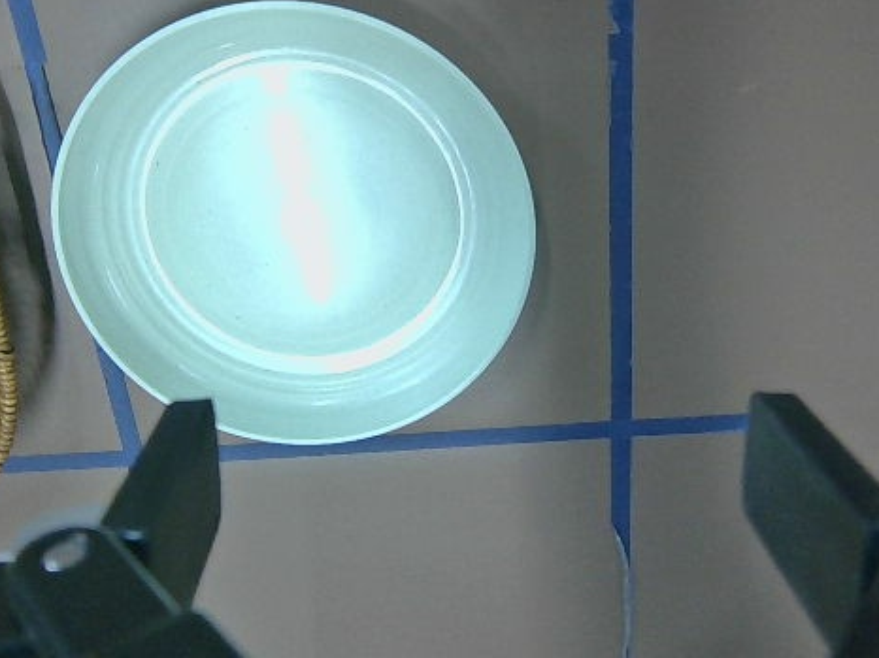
left or right to line up w/ the plate seen at column 295, row 219? left
